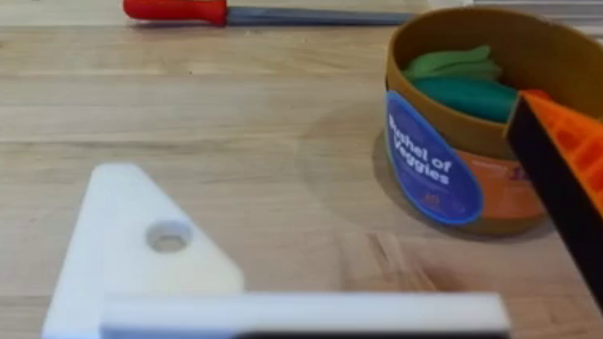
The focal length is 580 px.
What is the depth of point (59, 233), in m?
0.376
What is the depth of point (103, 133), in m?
0.457
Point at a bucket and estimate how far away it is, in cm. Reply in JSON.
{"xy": [459, 175], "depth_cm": 33.4}
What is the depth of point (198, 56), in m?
0.547
